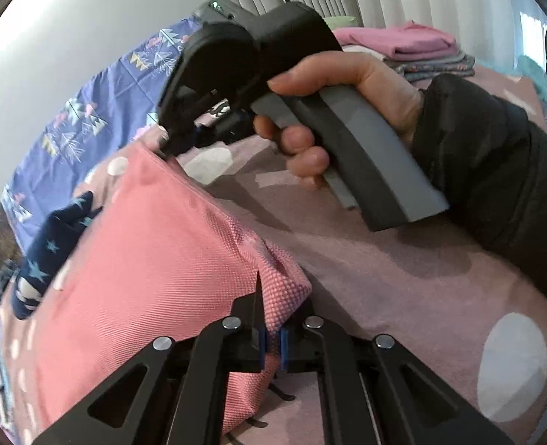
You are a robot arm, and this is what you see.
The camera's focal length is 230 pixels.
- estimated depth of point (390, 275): 111 millimetres.
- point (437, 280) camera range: 99 millimetres.
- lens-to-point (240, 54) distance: 93 millimetres.
